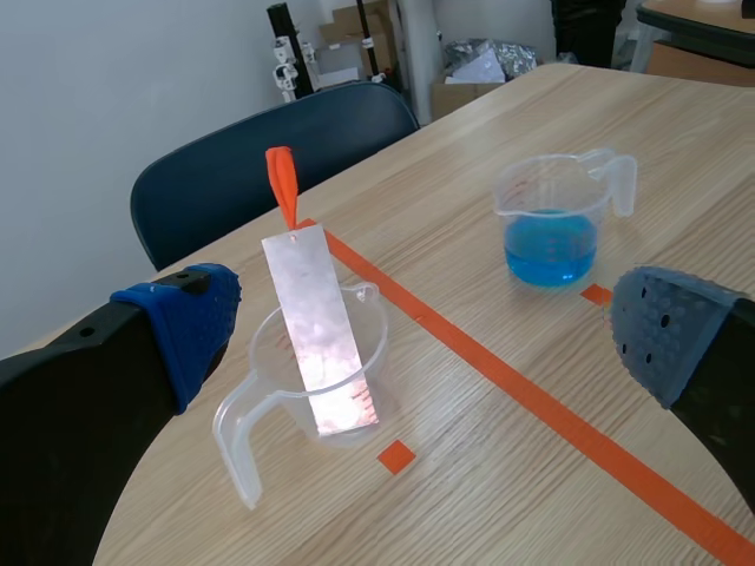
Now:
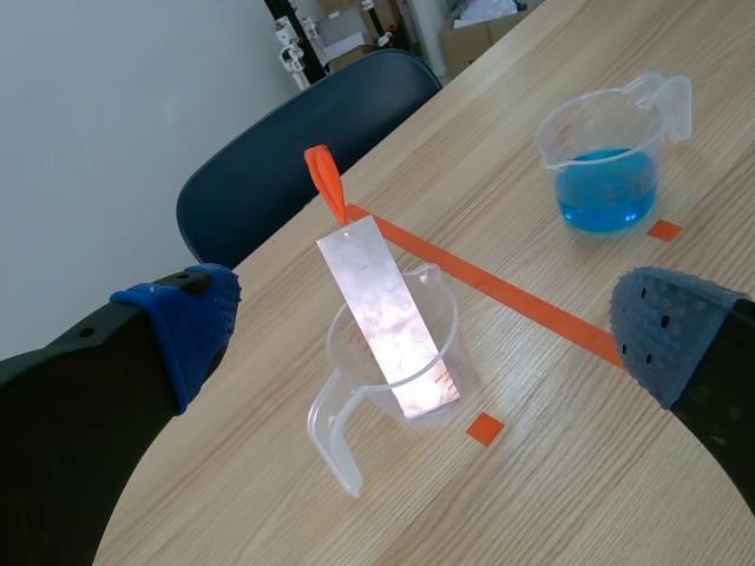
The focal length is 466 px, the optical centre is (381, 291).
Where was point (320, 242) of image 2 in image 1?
[265, 241]
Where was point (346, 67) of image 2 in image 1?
[331, 91]
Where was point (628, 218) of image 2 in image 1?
[565, 277]
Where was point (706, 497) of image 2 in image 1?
[593, 550]
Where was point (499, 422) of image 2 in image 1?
[411, 452]
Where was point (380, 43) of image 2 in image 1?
[373, 81]
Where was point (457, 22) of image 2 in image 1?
[448, 79]
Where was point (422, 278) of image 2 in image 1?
[359, 295]
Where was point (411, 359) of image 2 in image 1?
[334, 373]
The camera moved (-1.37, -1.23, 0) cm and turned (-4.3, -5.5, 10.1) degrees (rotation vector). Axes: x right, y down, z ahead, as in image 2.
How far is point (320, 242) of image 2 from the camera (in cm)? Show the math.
In image 1: (265, 241)
Lens distortion: small
Without the rotation = (265, 241) rotated by (4.3, 5.5, -10.1) degrees = (301, 224)
Parallax in x = 301 - 320 = -19 px
Pixels from centre = 301 - 381 = -80 px
Depth = (focal length × move right - pixels from centre × move ahead) / parallax = (466 × (-1.37) - (-80) × 0) / (-19) = (-638.42 - 0) / (-19) = -638.42 / (-19) = 33.6 cm
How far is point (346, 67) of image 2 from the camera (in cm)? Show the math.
In image 1: (331, 91)
Lens distortion: small
Without the rotation = (331, 91) rotated by (4.3, 5.5, -10.1) degrees = (337, 59)
Parallax in x = 337 - 346 = -9 px, too small to triangulate
Depth by eye ≈ 67.9 cm
